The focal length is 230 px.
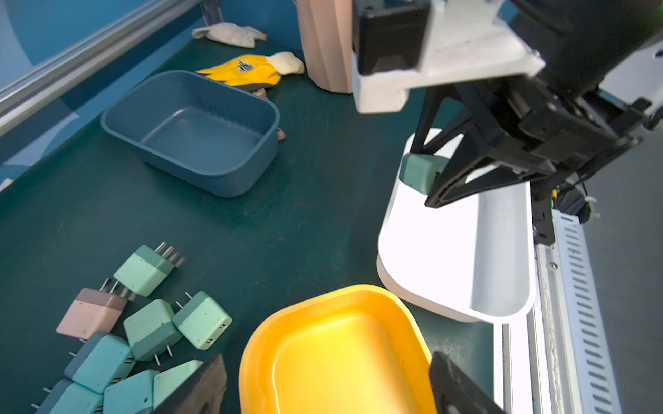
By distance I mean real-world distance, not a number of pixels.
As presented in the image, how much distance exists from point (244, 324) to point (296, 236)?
0.117 meters

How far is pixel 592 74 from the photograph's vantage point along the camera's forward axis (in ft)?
0.375

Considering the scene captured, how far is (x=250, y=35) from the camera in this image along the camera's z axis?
1.768ft

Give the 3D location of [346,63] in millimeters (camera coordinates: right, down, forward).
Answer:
(33, -260, 409)

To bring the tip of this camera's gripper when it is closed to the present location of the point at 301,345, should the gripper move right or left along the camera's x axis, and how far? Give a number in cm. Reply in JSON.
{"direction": "left", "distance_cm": 2.8}

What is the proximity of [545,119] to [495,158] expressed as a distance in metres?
0.026

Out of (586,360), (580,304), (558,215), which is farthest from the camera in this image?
(558,215)

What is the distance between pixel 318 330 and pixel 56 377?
27.0 centimetres

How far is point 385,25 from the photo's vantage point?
93 mm

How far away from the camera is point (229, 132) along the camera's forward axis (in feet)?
1.316

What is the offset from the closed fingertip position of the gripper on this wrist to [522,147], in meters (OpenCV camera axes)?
(0.106, -0.088, 0.031)

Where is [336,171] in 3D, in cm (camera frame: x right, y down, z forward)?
(1.4, -7.3, 37.2)

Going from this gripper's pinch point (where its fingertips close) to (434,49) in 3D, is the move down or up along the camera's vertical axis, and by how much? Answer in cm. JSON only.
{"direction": "up", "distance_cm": 12.0}

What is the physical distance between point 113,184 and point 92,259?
11.2 centimetres

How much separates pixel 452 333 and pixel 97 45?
0.658 m

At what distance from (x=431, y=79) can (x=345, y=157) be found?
28.4 centimetres

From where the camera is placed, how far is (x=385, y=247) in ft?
0.817

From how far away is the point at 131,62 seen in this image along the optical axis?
454 millimetres

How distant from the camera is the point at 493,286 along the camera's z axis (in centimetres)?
27.1

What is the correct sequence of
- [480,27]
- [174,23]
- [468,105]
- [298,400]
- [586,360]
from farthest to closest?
[174,23] → [586,360] → [298,400] → [468,105] → [480,27]

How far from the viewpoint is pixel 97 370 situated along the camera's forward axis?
216 mm

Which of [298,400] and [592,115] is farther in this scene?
[298,400]

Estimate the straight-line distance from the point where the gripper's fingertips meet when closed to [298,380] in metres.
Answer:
0.177

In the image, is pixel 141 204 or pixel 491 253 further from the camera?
pixel 141 204

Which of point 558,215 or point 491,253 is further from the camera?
point 558,215

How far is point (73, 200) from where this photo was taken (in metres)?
0.330

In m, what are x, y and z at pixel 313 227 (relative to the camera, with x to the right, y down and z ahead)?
(-0.020, 0.009, 0.324)
